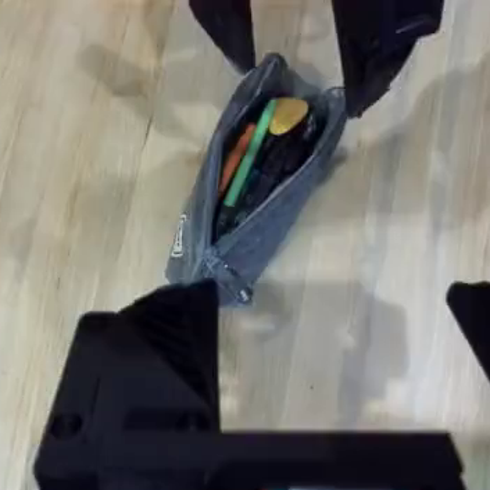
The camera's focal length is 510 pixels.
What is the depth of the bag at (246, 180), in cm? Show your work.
Real size ≈ 9.0 cm
Endpoints: (206, 158), (301, 210)
Size in pixels = √((301 - 206)² + (210 - 158)²) = 108 px
Depth = focal length · real size / size in pixels = 510 · 9.0 / 108 = 42.5 cm
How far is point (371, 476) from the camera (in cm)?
10.2
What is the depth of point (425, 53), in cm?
49.9
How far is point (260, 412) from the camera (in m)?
0.465
